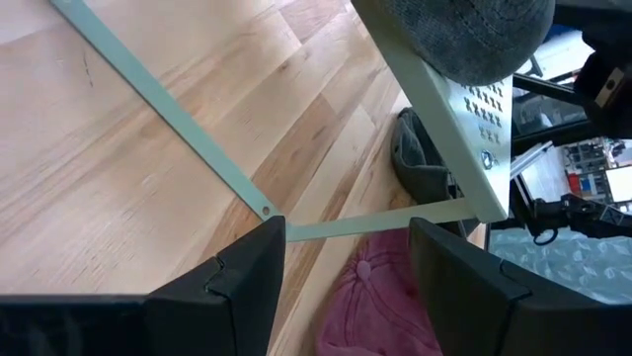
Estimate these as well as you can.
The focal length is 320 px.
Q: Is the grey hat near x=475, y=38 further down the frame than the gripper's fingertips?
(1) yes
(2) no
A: 2
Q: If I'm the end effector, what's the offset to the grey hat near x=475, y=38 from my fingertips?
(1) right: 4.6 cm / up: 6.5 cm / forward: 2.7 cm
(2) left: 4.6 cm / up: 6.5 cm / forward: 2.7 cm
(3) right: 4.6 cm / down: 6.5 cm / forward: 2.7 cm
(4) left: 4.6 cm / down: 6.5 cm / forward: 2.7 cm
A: 1
